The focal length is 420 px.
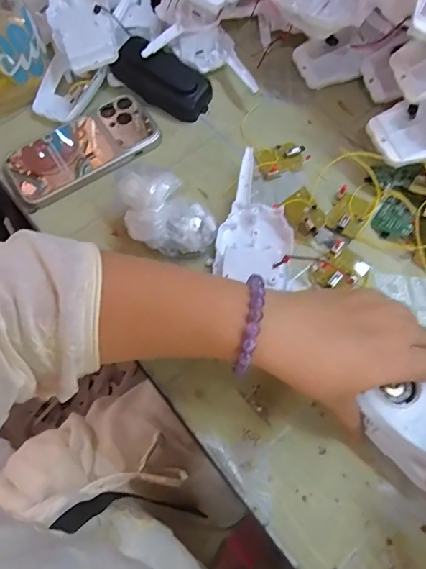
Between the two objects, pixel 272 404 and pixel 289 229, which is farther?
pixel 289 229

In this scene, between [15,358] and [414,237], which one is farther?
[414,237]

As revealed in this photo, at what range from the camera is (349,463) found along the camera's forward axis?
0.300 m

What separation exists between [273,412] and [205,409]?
51 mm

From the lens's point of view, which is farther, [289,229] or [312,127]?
[312,127]

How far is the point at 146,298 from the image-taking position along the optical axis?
26.6 cm

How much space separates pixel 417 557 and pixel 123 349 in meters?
0.235

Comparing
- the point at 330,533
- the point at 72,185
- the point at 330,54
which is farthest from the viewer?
the point at 330,54

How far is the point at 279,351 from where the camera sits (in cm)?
24.5

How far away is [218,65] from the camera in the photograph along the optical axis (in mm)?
435

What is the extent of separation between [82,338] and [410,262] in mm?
274

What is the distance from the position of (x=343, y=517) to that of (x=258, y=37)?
1.532 ft

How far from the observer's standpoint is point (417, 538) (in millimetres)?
281

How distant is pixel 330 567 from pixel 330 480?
51 millimetres

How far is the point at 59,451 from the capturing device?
1.389 ft

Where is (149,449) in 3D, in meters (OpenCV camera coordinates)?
(-0.063, 0.162, 0.416)

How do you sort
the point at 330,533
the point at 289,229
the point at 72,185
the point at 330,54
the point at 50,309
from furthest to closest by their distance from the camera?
1. the point at 330,54
2. the point at 72,185
3. the point at 289,229
4. the point at 330,533
5. the point at 50,309

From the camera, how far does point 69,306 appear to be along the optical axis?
24.2 centimetres

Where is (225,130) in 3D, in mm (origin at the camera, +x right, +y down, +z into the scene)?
(13, -159, 425)

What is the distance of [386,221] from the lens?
368 millimetres

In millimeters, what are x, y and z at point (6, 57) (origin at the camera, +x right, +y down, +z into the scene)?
(-198, -216, 390)

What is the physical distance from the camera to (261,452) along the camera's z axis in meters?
0.306

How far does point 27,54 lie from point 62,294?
298 mm
